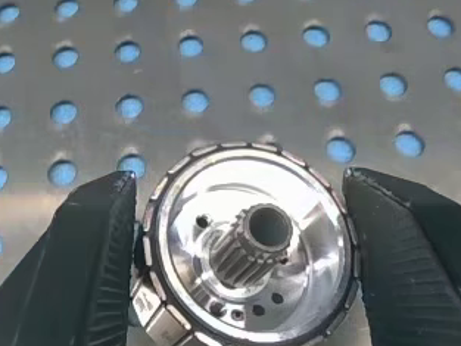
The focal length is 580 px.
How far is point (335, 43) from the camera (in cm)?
16.2
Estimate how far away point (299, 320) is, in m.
0.092
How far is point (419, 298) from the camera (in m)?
0.072
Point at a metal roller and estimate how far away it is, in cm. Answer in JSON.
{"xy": [248, 271], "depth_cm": 9.1}
